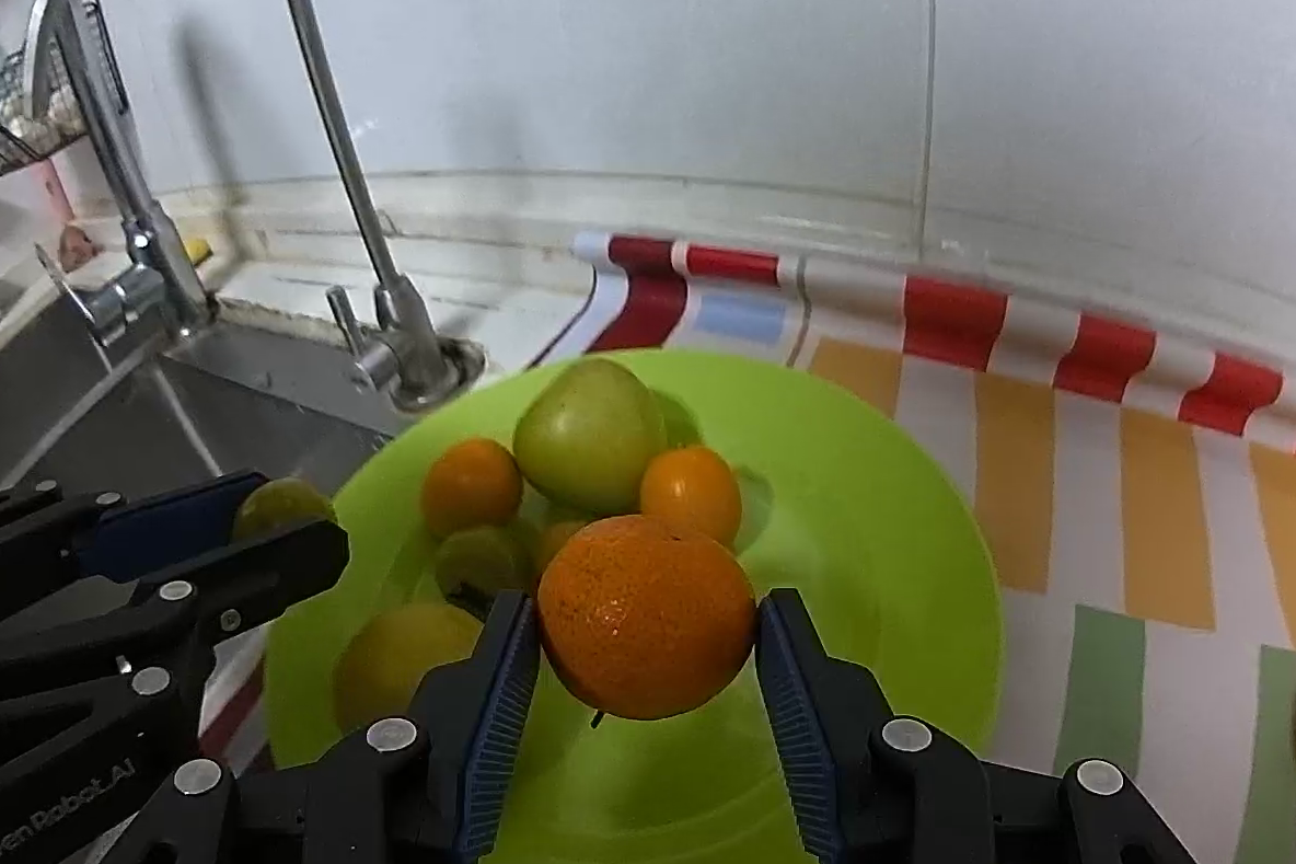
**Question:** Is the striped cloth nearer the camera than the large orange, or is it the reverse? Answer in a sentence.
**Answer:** In this photo, of the striped cloth and the large orange, the one closer to the camera is the large orange.

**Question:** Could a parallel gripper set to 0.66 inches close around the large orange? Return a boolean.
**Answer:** False

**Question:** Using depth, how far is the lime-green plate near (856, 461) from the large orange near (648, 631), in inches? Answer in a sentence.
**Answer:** Going straight from the lime-green plate to the large orange covers 5.2 inches.

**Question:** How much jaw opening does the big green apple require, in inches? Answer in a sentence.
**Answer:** The width across the big green apple works out to 1.6 inches.

